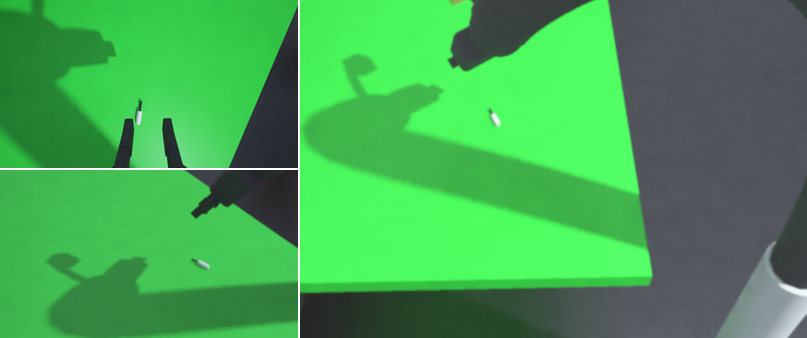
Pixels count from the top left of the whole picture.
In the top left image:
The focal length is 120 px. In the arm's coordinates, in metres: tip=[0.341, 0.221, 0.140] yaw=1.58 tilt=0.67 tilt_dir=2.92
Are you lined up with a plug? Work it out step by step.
Plug: pixel (139, 114)
Going straight down, the gripper lands at: (136, 104)
Gap right in the image ≈ 0.005 m
Gap up in the image ≈ -0.016 m
Image right, in the arm's axes = (cos(yaw), sin(yaw)) = (cos(1.58), sin(1.58)) = (-0.009, 1.000)
Image up, in the arm's axes = (-sin(yaw), cos(yaw)) = (-1.000, -0.009)
Move = gap right × image right + gap up × image up = 0.005 × (-0.009, 1.000) + (-0.016) × (-1.000, -0.009) = (0.016, 0.005) m
Goal = tip + move = (0.341, 0.221) + (0.016, 0.005) = (0.357, 0.226) m
Distance to move = √(0.016² + 0.005²) = 0.017 m
Lined up (within 0.02 m)? 0.017 < 0.02, so yes
